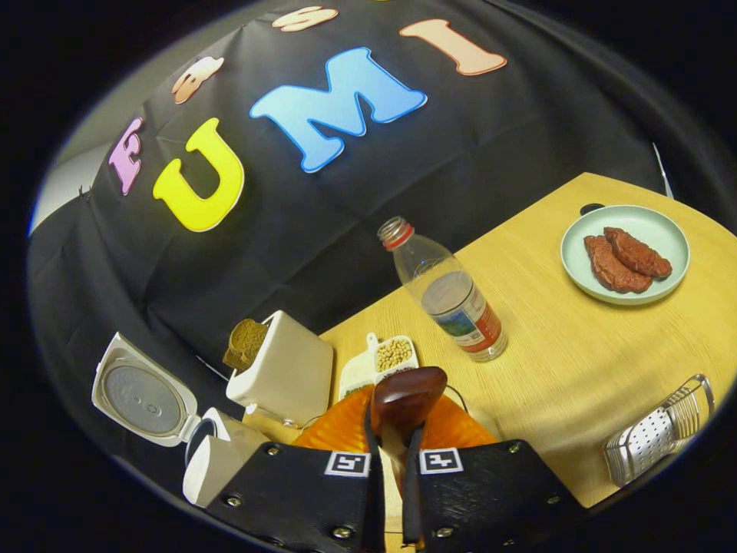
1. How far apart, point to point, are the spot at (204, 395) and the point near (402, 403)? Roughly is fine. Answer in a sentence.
distance from the spot at (204, 395) to the point near (402, 403) is roughly 106 centimeters
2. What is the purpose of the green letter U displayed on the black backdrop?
The letter U on the black backdrop is yellow rather than green, and it appears to be decorative.
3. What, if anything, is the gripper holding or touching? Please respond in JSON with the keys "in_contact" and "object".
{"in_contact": true, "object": "dark brown, rounded, glossy object"}
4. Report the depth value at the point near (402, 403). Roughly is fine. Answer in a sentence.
The camera sees the point near (402, 403) at a depth of 8 centimeters.
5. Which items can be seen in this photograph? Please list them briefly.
Bottle, toaster with bread, plate of meat, grater, kettle, divided tray, wall letters, gripper.
